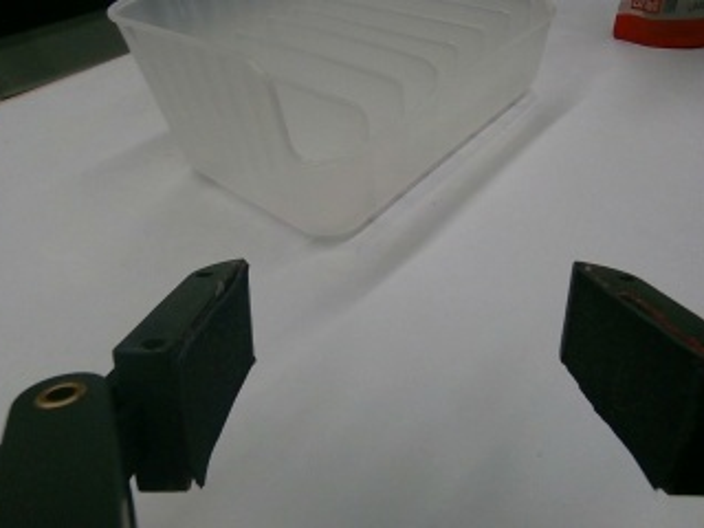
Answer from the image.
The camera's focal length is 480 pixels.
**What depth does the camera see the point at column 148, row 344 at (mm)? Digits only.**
71

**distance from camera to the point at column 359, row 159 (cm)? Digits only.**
20.9

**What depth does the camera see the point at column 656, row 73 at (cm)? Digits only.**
33.9

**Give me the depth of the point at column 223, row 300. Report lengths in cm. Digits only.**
8.6

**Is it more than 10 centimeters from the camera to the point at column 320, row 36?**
yes

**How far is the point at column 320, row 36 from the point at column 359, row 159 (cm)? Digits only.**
15.1

